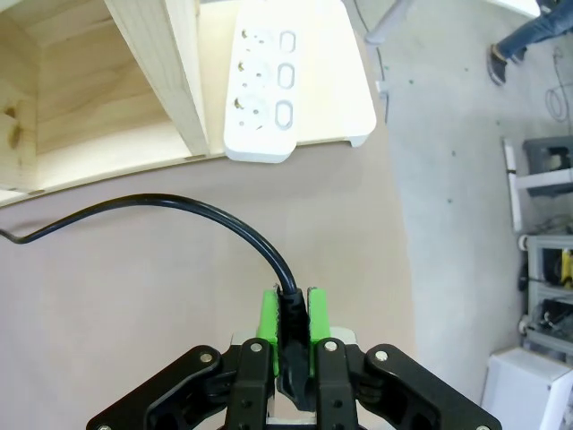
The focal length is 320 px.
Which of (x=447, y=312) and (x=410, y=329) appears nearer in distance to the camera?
(x=410, y=329)

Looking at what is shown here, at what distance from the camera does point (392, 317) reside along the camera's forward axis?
16.15 inches

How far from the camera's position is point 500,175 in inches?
59.00

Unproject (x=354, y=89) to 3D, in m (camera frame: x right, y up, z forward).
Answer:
(0.079, 0.154, 0.351)

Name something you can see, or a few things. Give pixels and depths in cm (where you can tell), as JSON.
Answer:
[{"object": "cord", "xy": [178, 202]}, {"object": "white power strip", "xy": [273, 84], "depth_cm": 30.0}]

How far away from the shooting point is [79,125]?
0.934 feet

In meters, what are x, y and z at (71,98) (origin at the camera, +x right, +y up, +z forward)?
(-0.236, 0.134, 0.282)

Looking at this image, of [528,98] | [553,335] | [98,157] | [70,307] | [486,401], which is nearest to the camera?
[98,157]

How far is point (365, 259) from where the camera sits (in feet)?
1.33

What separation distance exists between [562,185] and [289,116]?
1682 millimetres

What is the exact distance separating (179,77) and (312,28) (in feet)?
0.92

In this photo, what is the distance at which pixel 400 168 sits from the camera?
139.6 centimetres

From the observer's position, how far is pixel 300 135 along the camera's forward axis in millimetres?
341

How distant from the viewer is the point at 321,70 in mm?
347

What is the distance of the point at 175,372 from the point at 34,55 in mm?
392

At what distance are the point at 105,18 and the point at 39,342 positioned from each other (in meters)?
0.42

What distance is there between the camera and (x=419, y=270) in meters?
1.40

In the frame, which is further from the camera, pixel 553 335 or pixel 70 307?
pixel 553 335
